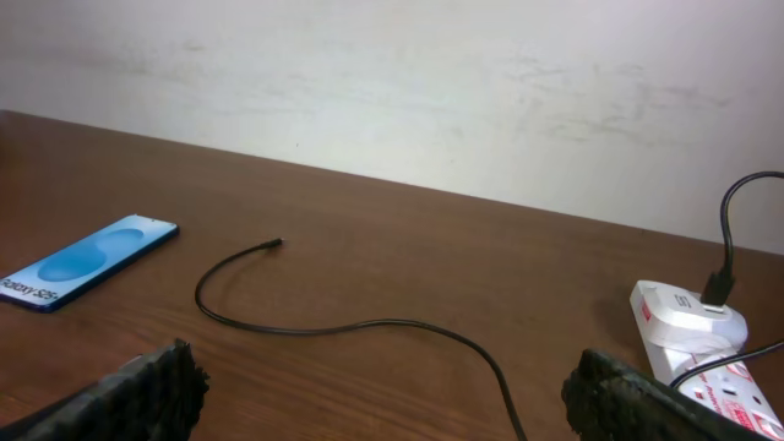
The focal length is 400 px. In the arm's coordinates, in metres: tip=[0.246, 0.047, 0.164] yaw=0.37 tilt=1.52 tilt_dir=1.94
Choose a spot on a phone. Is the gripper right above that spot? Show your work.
Phone: pixel (42, 287)
Going straight down, the gripper lands: below the picture
Offset right in the picture ~ -0.305 m
Offset up in the picture ~ 0.218 m
Picture right, in the arm's axes = (cos(yaw), sin(yaw)) = (cos(0.37), sin(0.37)) = (0.932, 0.362)
Picture up, in the arm's axes = (-sin(yaw), cos(yaw)) = (-0.362, 0.932)
Move = offset right * picture right + offset up * picture up = -0.305 * (0.932, 0.362) + 0.218 * (-0.362, 0.932) = (-0.363, 0.093) m
Target = tip + move = (0.246, 0.047) + (-0.363, 0.093) = (-0.117, 0.140) m
Distance to move = sqrt((-0.363)**2 + 0.093**2) = 0.375 m
Lined up (within 0.02 m)? 0.375 >= 0.02, so no
